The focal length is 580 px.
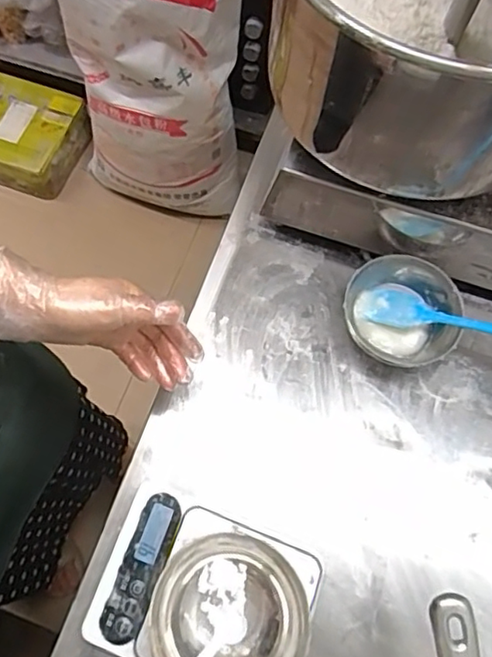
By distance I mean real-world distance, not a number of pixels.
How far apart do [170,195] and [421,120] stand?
803 mm

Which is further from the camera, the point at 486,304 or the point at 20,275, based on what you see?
the point at 486,304

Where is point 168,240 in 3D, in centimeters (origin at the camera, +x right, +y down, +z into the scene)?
(-21.5, -24.4, 156.7)

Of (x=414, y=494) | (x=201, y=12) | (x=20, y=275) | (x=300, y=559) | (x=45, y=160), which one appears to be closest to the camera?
(x=20, y=275)

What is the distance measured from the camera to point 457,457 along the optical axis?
576 mm

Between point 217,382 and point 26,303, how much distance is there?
0.743 feet

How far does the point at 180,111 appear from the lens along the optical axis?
1.141m

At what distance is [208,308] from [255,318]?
0.050 m

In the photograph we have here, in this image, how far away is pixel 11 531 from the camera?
676mm

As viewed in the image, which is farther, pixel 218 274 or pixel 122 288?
pixel 218 274

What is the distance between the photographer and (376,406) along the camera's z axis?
586 millimetres

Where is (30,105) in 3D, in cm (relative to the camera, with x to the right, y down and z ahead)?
(-58.5, -60.6, 149.6)

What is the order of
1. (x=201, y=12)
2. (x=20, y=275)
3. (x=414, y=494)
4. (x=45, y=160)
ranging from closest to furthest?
(x=20, y=275)
(x=414, y=494)
(x=201, y=12)
(x=45, y=160)

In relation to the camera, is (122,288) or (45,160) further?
(45,160)

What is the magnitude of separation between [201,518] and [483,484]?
0.266m

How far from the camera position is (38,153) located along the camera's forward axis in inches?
56.93

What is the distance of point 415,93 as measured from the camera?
717 mm

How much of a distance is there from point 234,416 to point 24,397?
9.61 inches

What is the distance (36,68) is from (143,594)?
149.9 cm

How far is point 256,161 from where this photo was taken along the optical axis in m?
0.642

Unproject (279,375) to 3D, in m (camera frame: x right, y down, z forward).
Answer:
(0.032, 0.046, 0.593)

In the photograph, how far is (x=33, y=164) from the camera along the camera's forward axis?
1430mm

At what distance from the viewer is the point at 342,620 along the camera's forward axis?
52.4 centimetres
